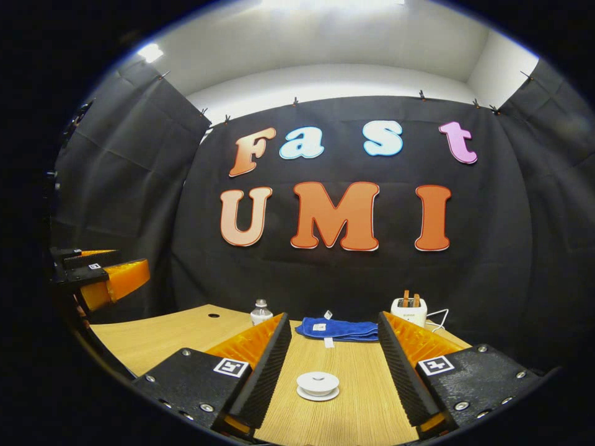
- Would you say the white toaster @ (x=409, y=311) or the surface at (x=266, y=158) is farther from the camera? Return JSON.
- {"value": "surface at (x=266, y=158)"}
- How far does the folded blue cloth @ (x=339, y=329) lie from the point of view of this shot in centimetres? Return JSON.
- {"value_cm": 58.5}
- Any idea how far the white toaster @ (x=409, y=311) is from the surface at (x=266, y=158) in centimetres? Return JSON.
- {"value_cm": 97.6}
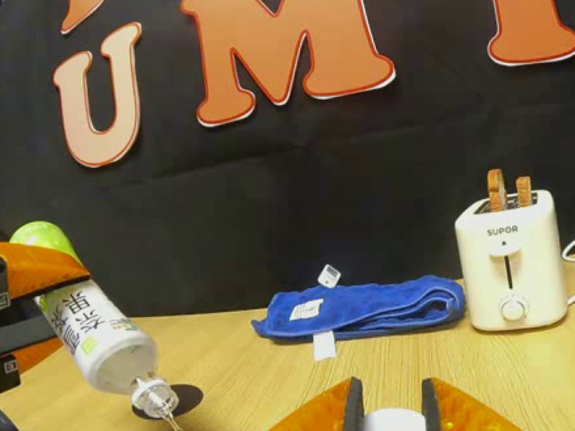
- Would you say the coaster @ (x=191, y=396) or the white teacup lid @ (x=396, y=427) is farther from the camera? Return JSON.
- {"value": "coaster"}
- How far does the surface at (x=156, y=26) lie from the point of view of this shot in centimetres? Return JSON.
- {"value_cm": 72.0}
- Any idea how far the white teacup lid @ (x=396, y=427) is from the coaster @ (x=191, y=396) in centimetres? Return JSON.
- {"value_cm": 37.9}
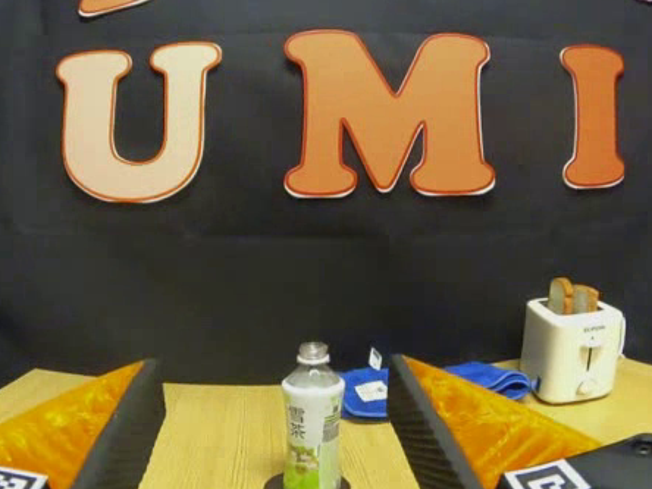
- Would you say the green-and-white label @ (x=310, y=438) or the surface at (x=520, y=341) is farther from the camera? Return JSON.
- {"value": "surface at (x=520, y=341)"}
- How far does the surface at (x=353, y=221) lie from the point of view of this shot in centimetres? Return JSON.
- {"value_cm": 72.4}
- Any idea how far the surface at (x=328, y=470) is from the green-and-white label @ (x=310, y=438) in centimetres? Return JSON.
- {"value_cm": 5.2}
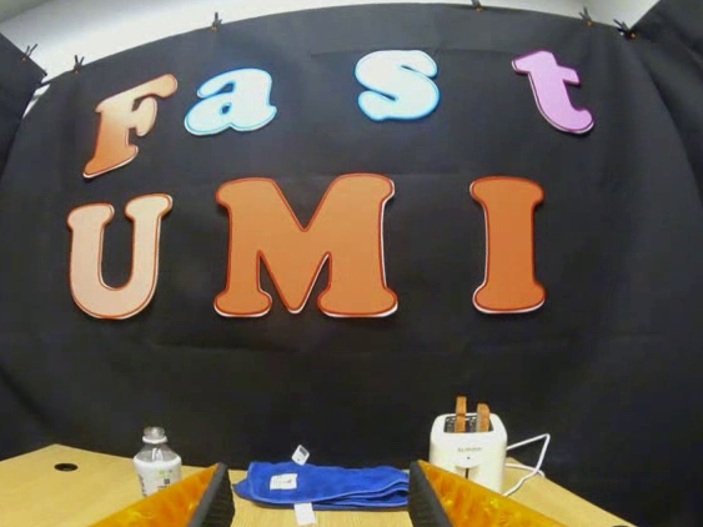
- Would you say the surface at (x=269, y=478) or the surface at (x=280, y=202) is farther from the camera? Return JSON.
- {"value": "surface at (x=280, y=202)"}
- How far does the surface at (x=462, y=366) lie from the point of view of this shot in centimetres? Return JSON.
- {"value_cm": 69.1}
- Any idea how far the surface at (x=110, y=453) is from the surface at (x=301, y=252) in centimetres? Return JSON.
- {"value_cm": 67.0}
